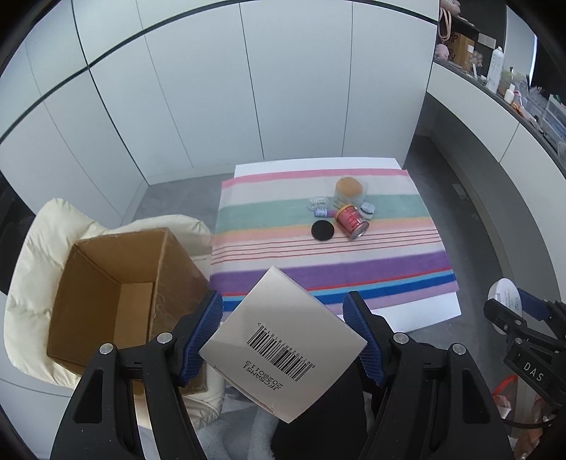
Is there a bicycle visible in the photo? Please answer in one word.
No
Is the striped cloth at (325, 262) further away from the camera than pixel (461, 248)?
No
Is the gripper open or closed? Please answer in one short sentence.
The gripper is open, with its fingers apart on either side of a white panel.
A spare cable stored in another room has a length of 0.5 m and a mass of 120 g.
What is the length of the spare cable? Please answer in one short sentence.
The spare cable has a length of 0.5 m.
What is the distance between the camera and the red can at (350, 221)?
About 45.7 centimetres from the camera.
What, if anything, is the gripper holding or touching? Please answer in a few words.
A white panel with a barcode-like pattern
